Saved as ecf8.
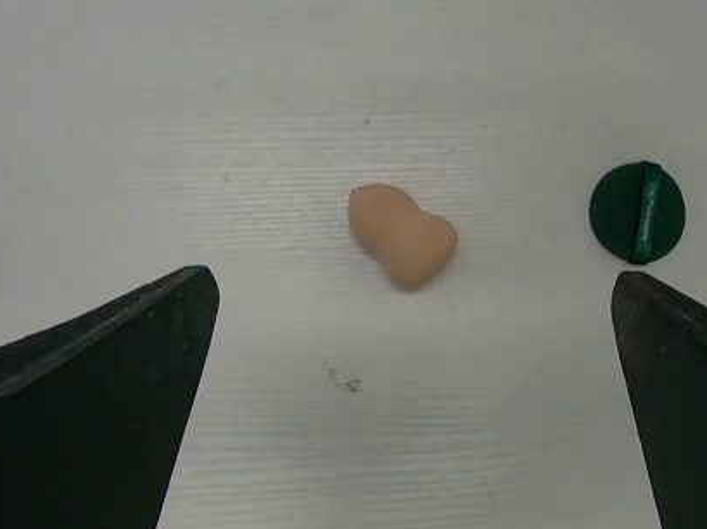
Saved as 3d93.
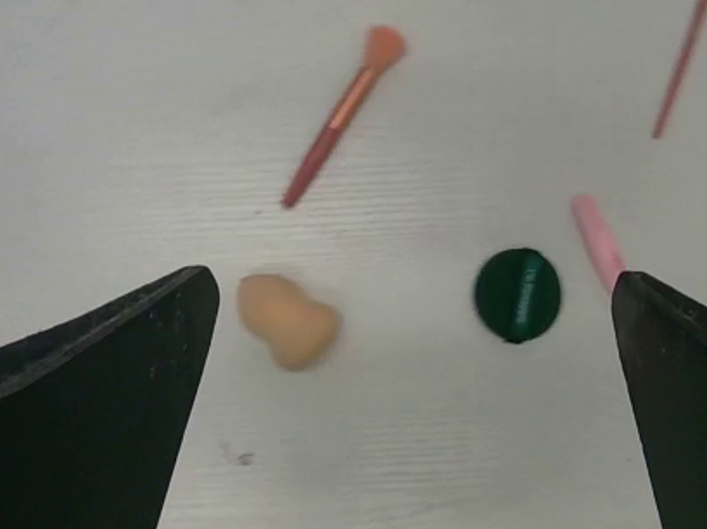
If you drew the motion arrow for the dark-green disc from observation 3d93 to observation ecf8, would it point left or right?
right
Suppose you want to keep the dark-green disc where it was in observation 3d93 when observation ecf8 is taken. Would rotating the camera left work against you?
yes
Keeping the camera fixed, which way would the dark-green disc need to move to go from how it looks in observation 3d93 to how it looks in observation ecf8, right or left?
right
